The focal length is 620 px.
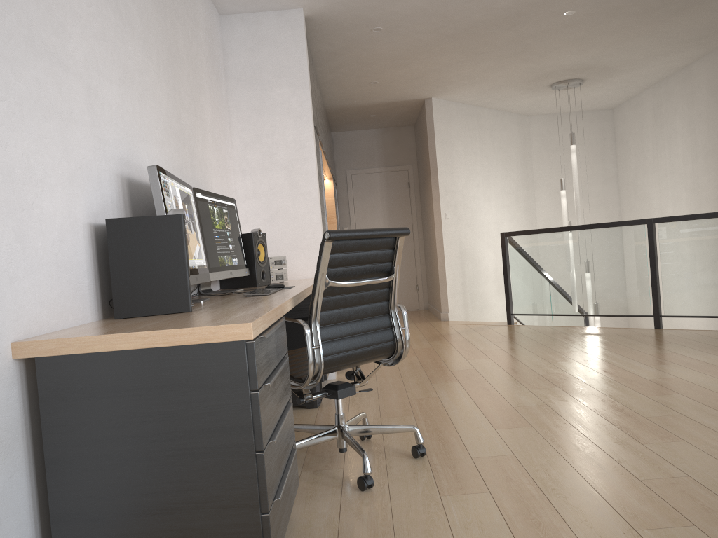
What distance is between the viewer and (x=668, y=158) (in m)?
7.56

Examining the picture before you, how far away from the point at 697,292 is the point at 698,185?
2121 millimetres

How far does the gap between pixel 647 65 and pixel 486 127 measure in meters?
2.09

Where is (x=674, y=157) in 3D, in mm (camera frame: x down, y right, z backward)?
(-1335, 3763, -7424)

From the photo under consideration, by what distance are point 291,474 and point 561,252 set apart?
16.1ft

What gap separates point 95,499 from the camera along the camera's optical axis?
1.54 metres

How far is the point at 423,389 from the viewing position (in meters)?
3.96

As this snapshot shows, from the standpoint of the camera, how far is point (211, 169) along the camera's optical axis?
382cm

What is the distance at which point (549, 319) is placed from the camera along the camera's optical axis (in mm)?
7321

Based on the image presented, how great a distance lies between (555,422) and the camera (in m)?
3.02

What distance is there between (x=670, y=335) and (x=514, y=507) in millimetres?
3776

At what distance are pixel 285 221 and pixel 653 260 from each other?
338 centimetres

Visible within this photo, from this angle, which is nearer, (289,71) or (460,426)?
(460,426)

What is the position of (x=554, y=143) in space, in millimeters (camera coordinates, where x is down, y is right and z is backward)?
(-1834, 2845, -9060)

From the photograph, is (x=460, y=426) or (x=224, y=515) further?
(x=460, y=426)

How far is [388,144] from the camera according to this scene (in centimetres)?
907

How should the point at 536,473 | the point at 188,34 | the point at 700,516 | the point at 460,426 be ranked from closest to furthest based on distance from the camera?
the point at 700,516 < the point at 536,473 < the point at 460,426 < the point at 188,34

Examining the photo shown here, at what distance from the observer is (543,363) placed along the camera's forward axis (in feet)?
14.6

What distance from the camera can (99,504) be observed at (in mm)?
1538

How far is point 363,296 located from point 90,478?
1.30m

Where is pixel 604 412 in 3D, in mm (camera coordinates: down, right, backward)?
(722, 1237, -3129)

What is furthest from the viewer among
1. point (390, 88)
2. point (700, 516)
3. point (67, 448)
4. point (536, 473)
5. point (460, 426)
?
point (390, 88)

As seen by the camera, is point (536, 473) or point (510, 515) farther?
point (536, 473)
